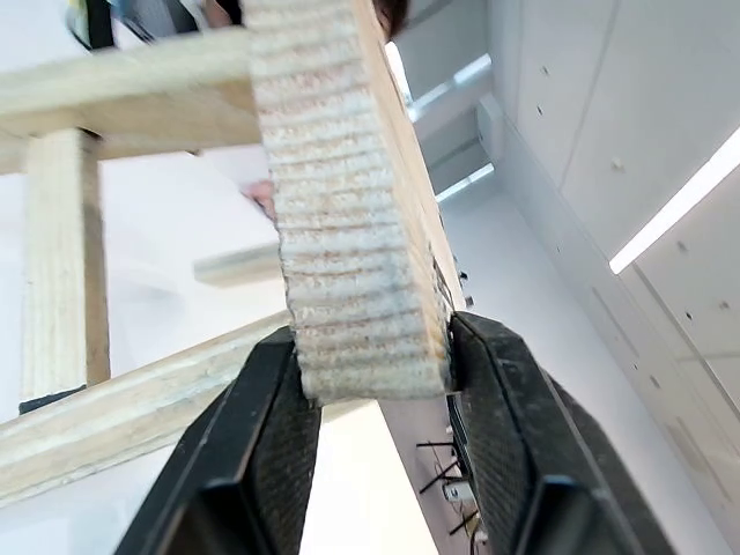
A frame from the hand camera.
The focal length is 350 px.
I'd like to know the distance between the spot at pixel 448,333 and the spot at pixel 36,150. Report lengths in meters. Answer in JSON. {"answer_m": 0.169}
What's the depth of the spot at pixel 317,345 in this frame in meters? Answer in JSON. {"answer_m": 0.072}
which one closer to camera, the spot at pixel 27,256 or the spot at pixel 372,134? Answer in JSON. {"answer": "spot at pixel 372,134"}
